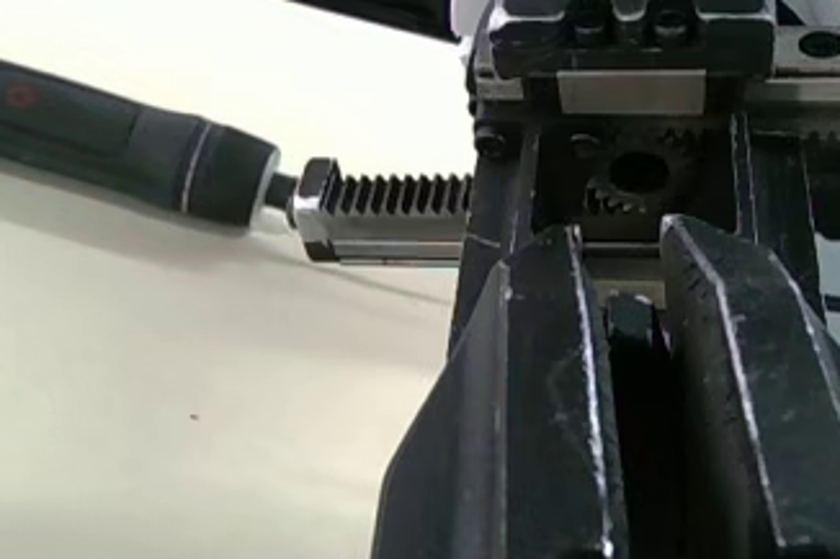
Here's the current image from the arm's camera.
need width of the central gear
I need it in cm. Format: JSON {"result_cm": 1.4}
